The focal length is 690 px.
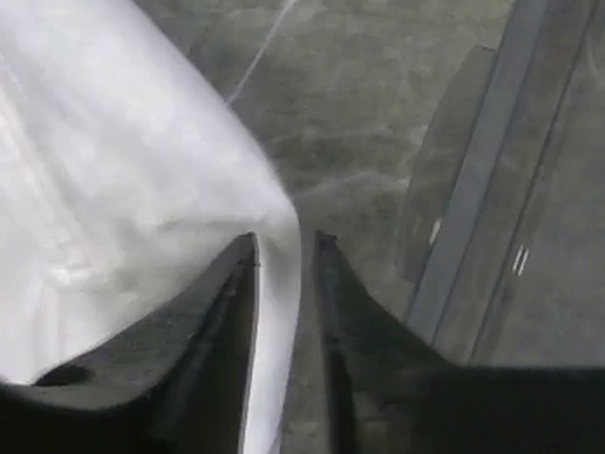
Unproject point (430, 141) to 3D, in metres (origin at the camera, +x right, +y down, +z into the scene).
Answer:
(0.064, -0.043, 0.338)

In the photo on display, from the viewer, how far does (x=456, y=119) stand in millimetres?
338

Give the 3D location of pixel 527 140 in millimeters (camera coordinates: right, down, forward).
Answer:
(113, -44, 339)

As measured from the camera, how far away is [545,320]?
1.131ft

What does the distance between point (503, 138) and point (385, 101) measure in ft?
0.203

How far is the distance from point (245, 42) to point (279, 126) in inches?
1.76

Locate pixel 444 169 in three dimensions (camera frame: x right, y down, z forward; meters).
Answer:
(0.070, -0.029, 0.339)

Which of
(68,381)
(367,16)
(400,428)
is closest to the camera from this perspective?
(400,428)

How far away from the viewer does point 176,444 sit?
64mm

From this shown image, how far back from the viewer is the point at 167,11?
0.332 meters

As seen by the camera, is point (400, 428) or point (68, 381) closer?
point (400, 428)

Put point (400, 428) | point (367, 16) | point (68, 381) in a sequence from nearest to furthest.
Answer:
point (400, 428) → point (68, 381) → point (367, 16)

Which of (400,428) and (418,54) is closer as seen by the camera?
(400,428)

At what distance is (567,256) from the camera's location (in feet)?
1.124

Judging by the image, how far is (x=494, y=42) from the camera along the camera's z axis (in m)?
0.336

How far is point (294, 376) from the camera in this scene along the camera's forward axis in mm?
346

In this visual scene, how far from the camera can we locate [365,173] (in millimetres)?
339

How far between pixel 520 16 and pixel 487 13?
0.055ft

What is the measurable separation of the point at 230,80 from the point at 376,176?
86mm

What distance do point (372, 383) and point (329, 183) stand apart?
0.268 metres

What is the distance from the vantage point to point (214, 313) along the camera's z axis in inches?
3.99

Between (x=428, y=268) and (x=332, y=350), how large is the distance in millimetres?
261

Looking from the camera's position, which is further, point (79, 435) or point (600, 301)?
point (600, 301)
